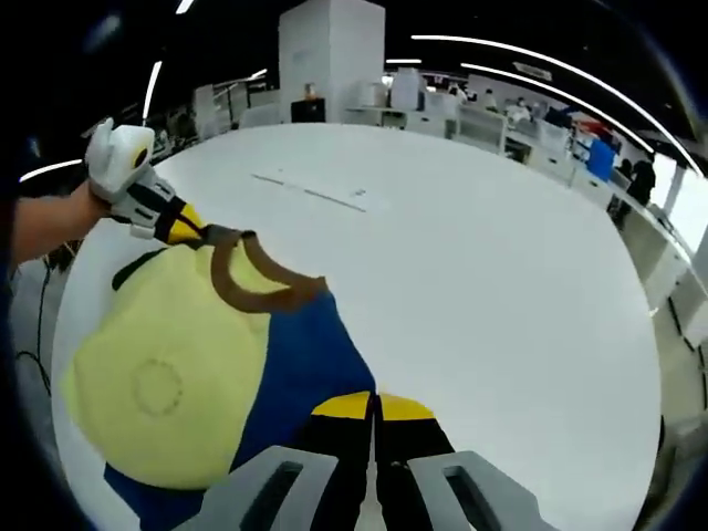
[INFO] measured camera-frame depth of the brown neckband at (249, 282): 17.8 cm
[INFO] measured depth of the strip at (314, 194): 30.2 cm
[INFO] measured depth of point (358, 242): 22.1 cm
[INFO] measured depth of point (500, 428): 10.3 cm
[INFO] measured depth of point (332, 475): 4.6 cm
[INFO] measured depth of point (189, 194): 36.0 cm
